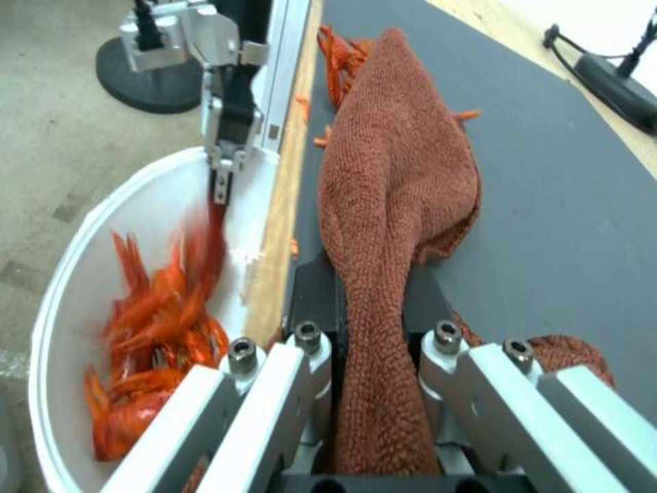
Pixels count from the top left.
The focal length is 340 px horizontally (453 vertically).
Pixel (468, 373) and pixel (126, 166): how much farther off is the second one? Report lengths in centimetres. -> 102.0cm more distance.
Does pixel (115, 103) sit beyond the 72cm mark from the camera? -> yep
What's the z-distance of pixel (374, 83) from the camera? Report lengths in centimetres. -> It's roughly 14.7cm from the lens.
Tell me which of pixel (595, 29) and pixel (384, 140) sits nearer to the lens. -> Should be pixel (384, 140).
Camera-to-pixel (135, 80) range? Report lengths in centimetres. -> About 128.6cm.
